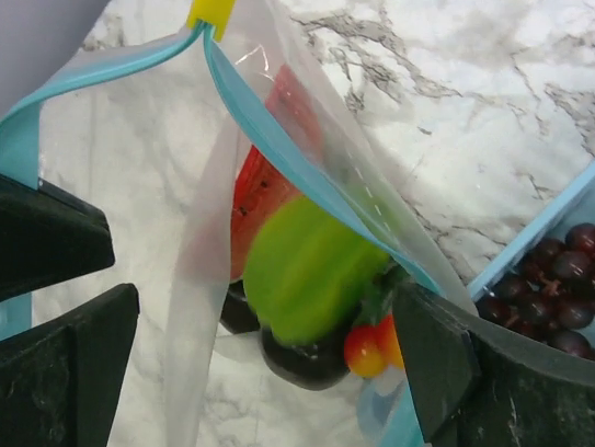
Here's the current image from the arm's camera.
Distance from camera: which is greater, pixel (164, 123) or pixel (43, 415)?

Pixel (164, 123).

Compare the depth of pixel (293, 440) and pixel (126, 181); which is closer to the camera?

Pixel (293, 440).

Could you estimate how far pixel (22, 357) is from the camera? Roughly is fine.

8cm.

